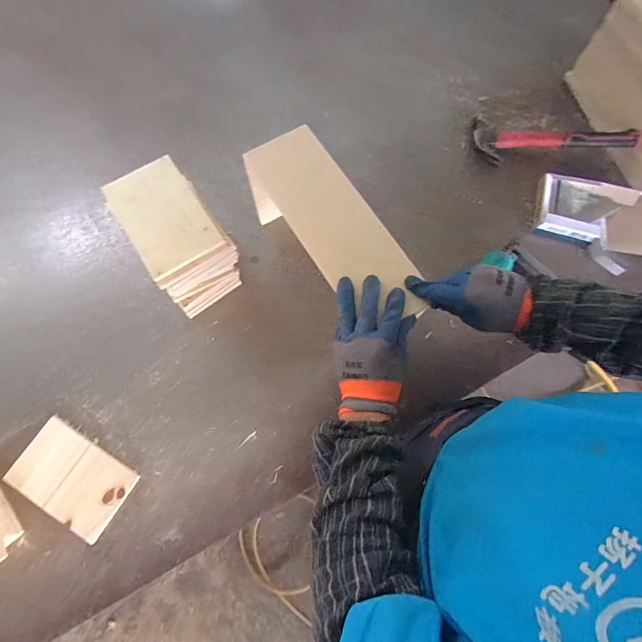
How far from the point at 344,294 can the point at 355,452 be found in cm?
20.1

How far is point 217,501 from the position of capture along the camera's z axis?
1.981 ft

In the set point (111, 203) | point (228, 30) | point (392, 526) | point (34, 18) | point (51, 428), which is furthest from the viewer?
point (228, 30)

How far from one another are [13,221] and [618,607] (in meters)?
1.013

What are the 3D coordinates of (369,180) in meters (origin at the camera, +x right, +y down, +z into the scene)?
(0.107, -0.310, 0.801)

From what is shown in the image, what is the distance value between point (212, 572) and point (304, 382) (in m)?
1.026

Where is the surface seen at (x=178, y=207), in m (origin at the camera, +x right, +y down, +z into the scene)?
(-0.215, -0.172, 0.548)

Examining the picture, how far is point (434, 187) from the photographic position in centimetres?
81.6

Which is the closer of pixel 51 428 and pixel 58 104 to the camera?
pixel 51 428

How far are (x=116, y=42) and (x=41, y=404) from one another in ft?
2.359

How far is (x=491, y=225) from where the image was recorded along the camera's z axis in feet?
2.524

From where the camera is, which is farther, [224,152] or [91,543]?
[224,152]

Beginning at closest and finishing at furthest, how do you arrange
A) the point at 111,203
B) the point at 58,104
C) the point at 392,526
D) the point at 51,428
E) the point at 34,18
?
the point at 392,526 < the point at 111,203 < the point at 51,428 < the point at 34,18 < the point at 58,104

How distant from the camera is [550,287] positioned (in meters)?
0.442

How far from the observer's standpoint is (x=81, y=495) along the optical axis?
59.1 centimetres

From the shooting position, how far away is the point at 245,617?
119.2 cm

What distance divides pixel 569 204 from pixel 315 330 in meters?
0.616

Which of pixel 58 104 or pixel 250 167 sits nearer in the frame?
pixel 250 167

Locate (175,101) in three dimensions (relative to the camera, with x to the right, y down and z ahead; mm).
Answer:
(-324, -488, 810)

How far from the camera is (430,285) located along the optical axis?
0.487 meters

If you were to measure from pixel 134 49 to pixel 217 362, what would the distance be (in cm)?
66.8

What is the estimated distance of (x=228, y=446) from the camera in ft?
2.048

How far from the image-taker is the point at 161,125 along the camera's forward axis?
2.689 ft
